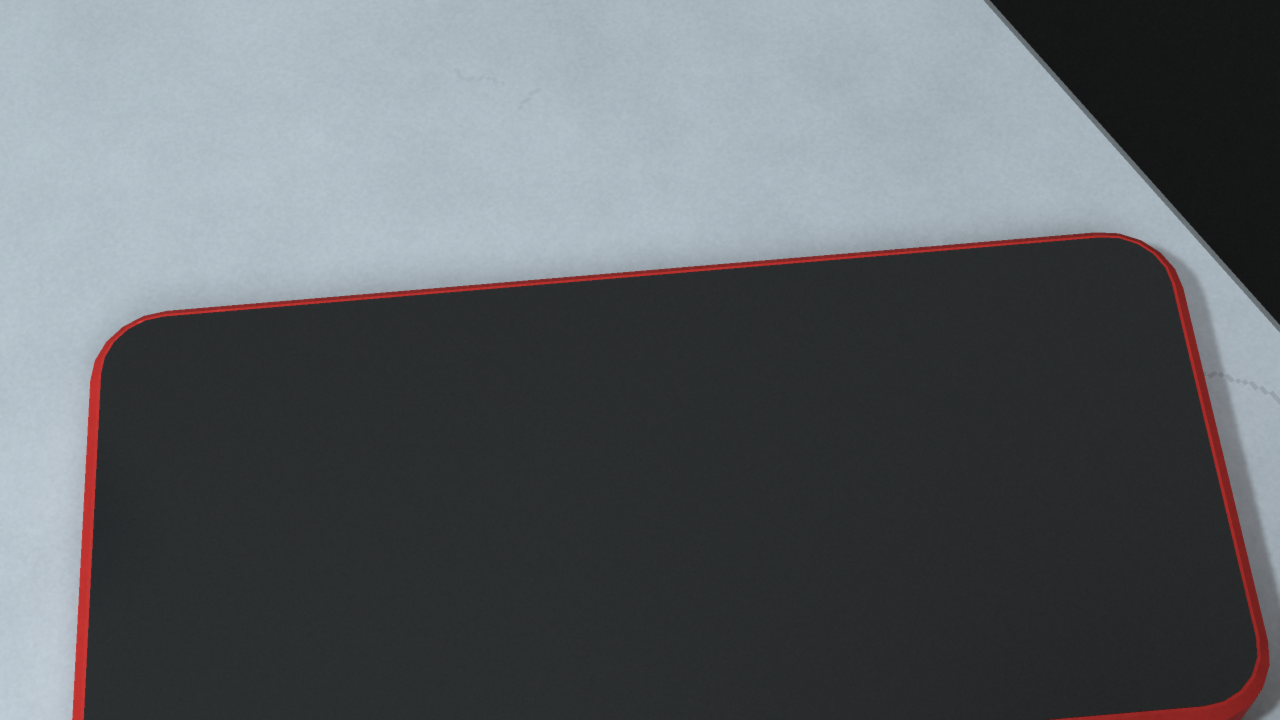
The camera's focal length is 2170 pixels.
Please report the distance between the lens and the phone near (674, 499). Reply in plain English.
The camera sees the phone near (674, 499) at a depth of 0.302 m.
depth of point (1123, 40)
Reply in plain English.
Looking through the camera, point (1123, 40) is about 1.038 m away.
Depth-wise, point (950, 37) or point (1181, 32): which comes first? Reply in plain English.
Of point (950, 37) and point (1181, 32), the one in front from the camera's view is point (950, 37).
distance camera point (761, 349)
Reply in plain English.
Along the camera's viewing axis, point (761, 349) is 0.313 m out.
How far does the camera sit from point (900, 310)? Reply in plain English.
The camera is separated from point (900, 310) by 0.316 m.
